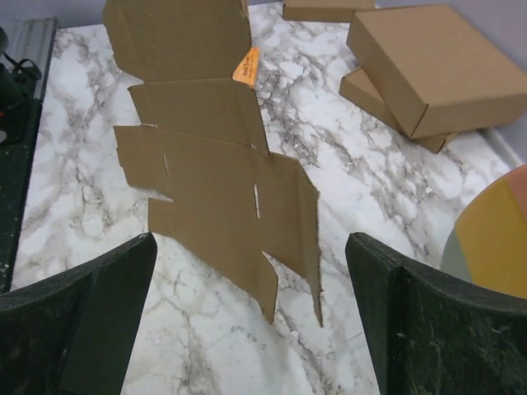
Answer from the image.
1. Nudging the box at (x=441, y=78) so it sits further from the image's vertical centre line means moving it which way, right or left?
right
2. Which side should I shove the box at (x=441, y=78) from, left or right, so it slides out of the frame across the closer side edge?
left
